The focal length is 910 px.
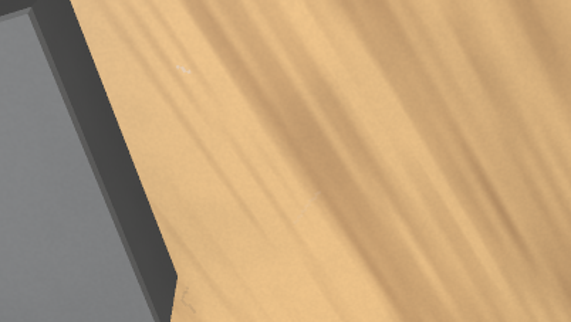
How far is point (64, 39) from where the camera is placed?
0.161m

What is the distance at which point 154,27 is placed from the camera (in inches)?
6.90

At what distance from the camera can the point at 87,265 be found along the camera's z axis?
6.52 inches

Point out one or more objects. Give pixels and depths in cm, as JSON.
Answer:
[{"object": "block", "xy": [27, 178], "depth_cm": 15.9}]

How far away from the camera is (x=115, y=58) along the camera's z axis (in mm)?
178

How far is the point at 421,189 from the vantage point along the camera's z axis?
19.0 cm

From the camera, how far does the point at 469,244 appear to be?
0.642 feet
